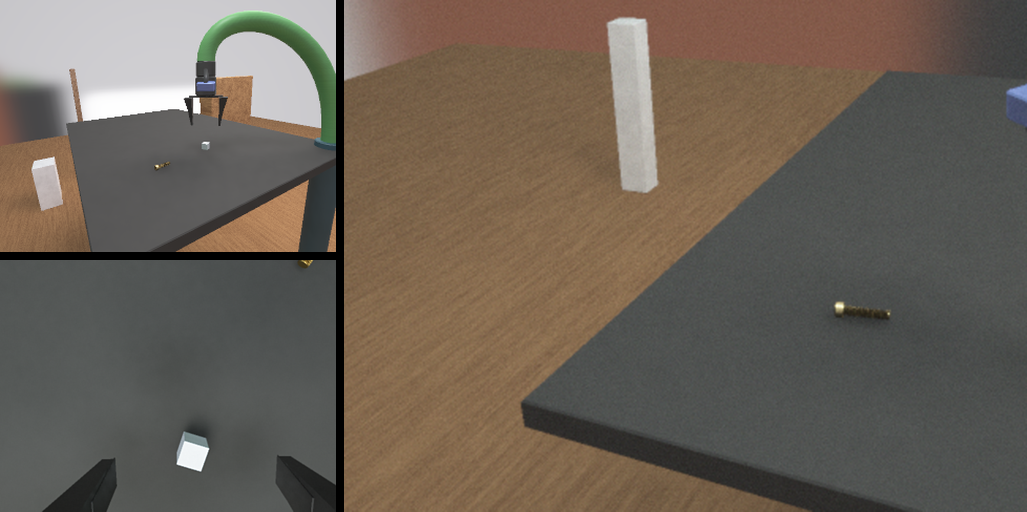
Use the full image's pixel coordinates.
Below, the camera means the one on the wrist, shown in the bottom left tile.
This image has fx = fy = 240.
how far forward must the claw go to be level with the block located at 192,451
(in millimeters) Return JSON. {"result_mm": 75}
